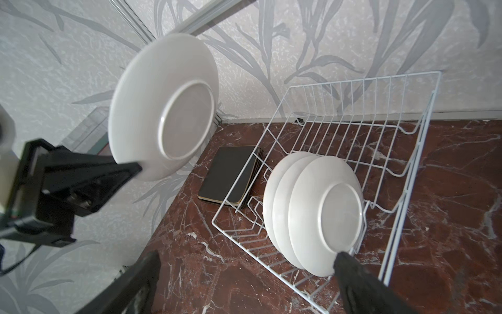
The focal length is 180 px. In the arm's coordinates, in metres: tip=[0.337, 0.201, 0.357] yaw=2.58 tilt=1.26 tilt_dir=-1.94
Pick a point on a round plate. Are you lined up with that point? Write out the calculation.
Round plate: pixel (325, 218)
Going straight down, the gripper lands at: (342, 306)
Offset right in the picture ≈ 0.029 m (measured parallel to the ground, though from here the point appears left of the landing spot)
Offset up in the picture ≈ 0.094 m
Picture right, in the arm's axes = (cos(yaw), sin(yaw)) = (cos(2.58), sin(2.58)) = (-0.846, 0.533)
Picture up, in the arm's axes = (-sin(yaw), cos(yaw)) = (-0.533, -0.846)
Move = offset right × picture right + offset up × picture up = 0.029 × (-0.846, 0.533) + 0.094 × (-0.533, -0.846) = (-0.075, -0.064) m
Target = tip + move = (0.337, 0.201) + (-0.075, -0.064) = (0.262, 0.137) m
Length of the move = √((-0.075)² + (-0.064)²) = 0.099 m
Lined up (within 0.02 m)? 0.099 ≥ 0.02, so no
